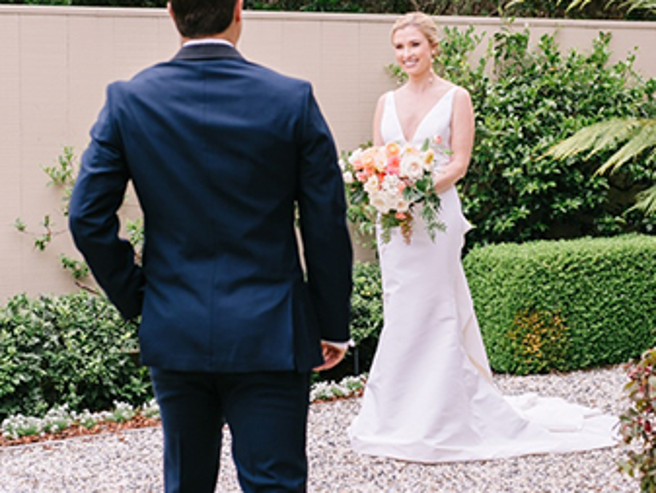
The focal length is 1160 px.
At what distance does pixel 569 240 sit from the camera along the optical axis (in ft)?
25.2

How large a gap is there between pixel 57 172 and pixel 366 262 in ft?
7.28

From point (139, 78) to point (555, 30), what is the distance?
6099mm

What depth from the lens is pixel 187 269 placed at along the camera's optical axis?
2715 mm

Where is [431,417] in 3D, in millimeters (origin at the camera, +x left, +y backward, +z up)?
(-469, -5309, -777)

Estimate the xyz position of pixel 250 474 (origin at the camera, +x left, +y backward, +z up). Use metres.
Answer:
(0.18, -2.74, -0.53)

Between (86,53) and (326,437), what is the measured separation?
3.05m

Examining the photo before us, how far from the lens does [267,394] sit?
8.90 ft

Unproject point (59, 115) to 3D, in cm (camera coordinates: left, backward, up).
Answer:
(168, -726, 82)

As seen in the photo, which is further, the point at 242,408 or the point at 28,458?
the point at 28,458

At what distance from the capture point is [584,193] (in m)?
7.95

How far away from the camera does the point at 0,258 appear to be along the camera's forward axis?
7.16 meters

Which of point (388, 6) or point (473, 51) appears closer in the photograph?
point (473, 51)

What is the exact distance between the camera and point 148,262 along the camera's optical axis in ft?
9.19

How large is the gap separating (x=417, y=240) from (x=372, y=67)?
115 inches

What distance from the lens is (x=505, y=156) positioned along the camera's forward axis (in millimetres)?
7735

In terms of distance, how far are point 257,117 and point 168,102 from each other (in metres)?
0.21

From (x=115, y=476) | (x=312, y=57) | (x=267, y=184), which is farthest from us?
(x=312, y=57)

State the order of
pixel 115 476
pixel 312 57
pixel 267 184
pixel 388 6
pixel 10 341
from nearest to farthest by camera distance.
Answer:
pixel 267 184 → pixel 115 476 → pixel 10 341 → pixel 312 57 → pixel 388 6

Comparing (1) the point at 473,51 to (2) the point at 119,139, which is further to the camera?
(1) the point at 473,51

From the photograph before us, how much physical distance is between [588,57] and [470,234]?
1.54 m

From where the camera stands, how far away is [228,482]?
16.5ft

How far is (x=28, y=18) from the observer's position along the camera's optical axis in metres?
7.13
